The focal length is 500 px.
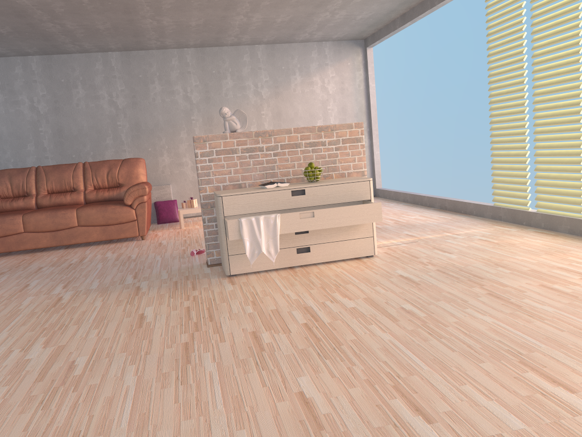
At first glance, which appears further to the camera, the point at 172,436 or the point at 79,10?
the point at 79,10

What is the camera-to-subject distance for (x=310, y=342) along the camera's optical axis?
91.1 inches

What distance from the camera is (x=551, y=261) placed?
10.9ft

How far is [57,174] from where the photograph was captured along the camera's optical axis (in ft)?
20.4

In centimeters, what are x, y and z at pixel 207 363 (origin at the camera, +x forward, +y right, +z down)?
(219, -36, 63)

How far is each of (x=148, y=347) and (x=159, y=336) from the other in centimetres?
14

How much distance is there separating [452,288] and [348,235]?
1.06m

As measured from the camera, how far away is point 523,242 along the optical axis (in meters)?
3.97

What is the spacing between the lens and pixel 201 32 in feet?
21.3

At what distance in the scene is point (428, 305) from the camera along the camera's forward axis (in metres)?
2.68

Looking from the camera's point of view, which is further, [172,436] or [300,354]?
[300,354]

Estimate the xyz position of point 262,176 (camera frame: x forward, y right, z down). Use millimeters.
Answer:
(4104, -234, -345)

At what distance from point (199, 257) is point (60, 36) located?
3548mm

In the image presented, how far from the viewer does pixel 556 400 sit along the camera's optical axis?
1639 millimetres

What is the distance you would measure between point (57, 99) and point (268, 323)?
5865 millimetres

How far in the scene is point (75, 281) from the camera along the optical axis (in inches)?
158

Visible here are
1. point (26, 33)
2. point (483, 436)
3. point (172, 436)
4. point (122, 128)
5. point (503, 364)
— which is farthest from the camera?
point (122, 128)

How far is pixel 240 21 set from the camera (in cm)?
614

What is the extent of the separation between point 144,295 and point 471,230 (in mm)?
2956

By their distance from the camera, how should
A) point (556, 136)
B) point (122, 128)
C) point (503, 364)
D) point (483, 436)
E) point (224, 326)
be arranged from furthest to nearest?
point (122, 128) > point (556, 136) > point (224, 326) > point (503, 364) > point (483, 436)

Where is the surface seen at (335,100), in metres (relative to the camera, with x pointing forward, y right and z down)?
(7.89, 0.69, -1.85)

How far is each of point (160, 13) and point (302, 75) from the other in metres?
2.76

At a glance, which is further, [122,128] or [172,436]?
[122,128]
